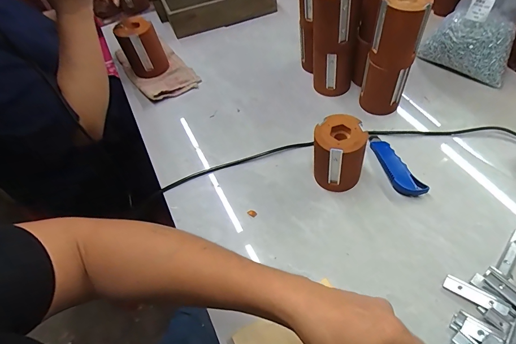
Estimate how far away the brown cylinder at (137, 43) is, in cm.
73.0
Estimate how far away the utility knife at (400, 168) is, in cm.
54.8
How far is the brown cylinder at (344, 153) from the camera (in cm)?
51.4
